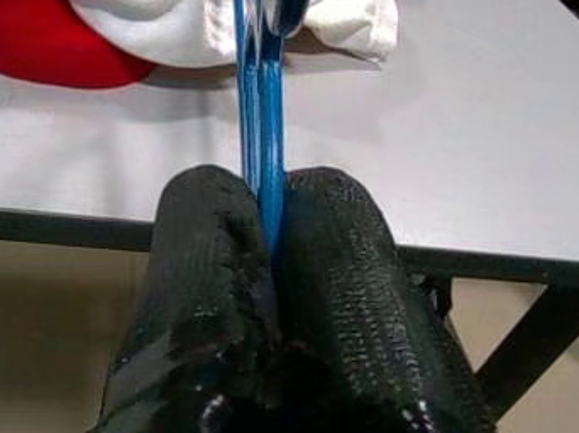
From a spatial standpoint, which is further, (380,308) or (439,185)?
(439,185)

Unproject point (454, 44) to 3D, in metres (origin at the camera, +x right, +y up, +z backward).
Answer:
(0.100, 0.104, -0.416)

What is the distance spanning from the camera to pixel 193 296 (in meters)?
0.064

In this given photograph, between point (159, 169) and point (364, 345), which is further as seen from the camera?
point (159, 169)

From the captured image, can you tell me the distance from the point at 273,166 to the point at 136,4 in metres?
0.194

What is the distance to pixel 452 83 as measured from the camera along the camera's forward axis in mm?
377

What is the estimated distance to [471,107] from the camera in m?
0.362

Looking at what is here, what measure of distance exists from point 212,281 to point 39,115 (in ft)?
0.677

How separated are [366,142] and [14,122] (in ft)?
0.495

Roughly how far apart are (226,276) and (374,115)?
0.886ft

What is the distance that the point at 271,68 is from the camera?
0.096 metres

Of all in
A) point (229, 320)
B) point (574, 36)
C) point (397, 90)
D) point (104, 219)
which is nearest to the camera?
point (229, 320)

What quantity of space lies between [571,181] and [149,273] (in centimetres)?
30.4

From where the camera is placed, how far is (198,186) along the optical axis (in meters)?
0.083

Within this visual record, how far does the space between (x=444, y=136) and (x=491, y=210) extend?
50 mm

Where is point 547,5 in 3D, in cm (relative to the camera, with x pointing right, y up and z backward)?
(19.6, 16.1, -52.9)

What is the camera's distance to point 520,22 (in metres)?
0.483

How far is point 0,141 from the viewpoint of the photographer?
0.758ft

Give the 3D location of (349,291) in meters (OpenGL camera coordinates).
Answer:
(0.006, -0.007, -0.067)

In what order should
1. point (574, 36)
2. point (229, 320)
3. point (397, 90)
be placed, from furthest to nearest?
point (574, 36), point (397, 90), point (229, 320)

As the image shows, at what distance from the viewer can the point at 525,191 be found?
0.319 meters

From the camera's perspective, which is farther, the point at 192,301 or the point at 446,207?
the point at 446,207

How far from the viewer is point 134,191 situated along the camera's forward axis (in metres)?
0.235
